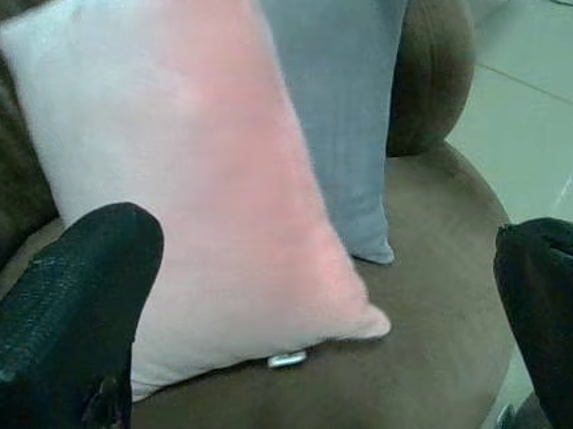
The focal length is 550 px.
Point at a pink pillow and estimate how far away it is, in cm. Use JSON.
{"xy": [153, 93], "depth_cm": 43.7}
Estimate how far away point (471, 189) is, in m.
0.712
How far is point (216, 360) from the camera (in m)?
0.492
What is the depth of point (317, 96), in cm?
54.0
